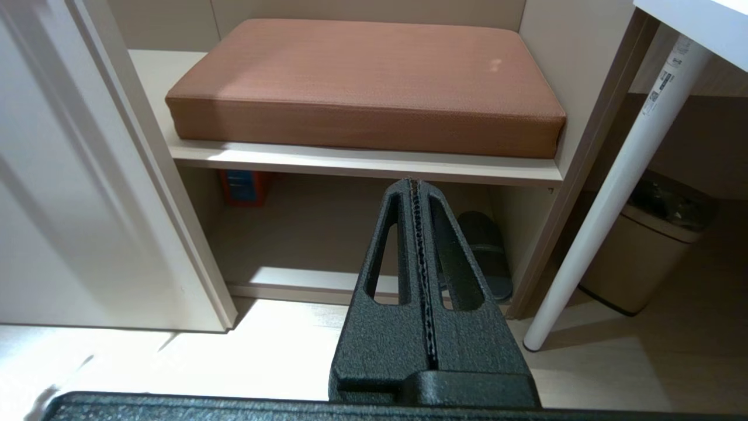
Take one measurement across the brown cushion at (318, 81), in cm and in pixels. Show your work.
Actual size ≈ 65.5 cm
Edges: (185, 75), (553, 94)
Size in pixels = √((553 − 185)² + (94 − 75)²) = 368 px
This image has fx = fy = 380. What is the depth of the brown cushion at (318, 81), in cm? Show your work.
Distance = focal length × actual size ÷ size in pixels = 380 × 65.5 ÷ 368 = 67.6 cm
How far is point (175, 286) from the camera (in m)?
0.744
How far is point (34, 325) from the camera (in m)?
0.848
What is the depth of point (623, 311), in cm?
90.7
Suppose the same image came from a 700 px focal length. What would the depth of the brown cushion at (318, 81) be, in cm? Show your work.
Distance = focal length × actual size ÷ size in pixels = 700 × 65.5 ÷ 368 = 124.6 cm
